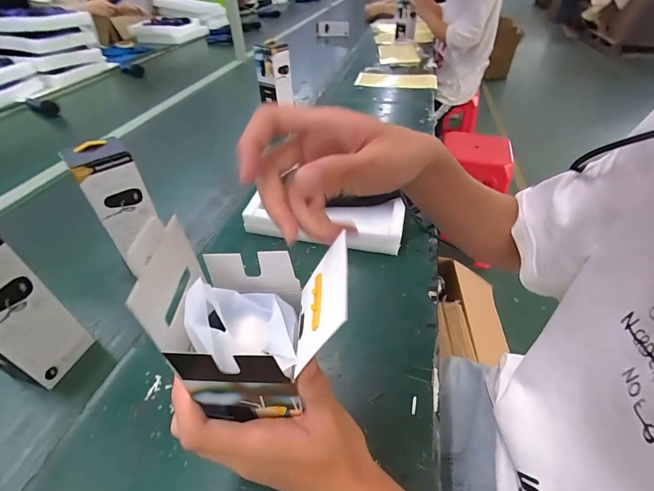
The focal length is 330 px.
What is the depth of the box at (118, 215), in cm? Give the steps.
Endpoints: (65, 150), (139, 275)
Actual size ≈ 22.7 cm
Size in pixels = √((139 - 65)² + (275 - 150)²) = 145 px
Depth = focal length × actual size / size in pixels = 330 × 22.7 / 145 = 51.7 cm
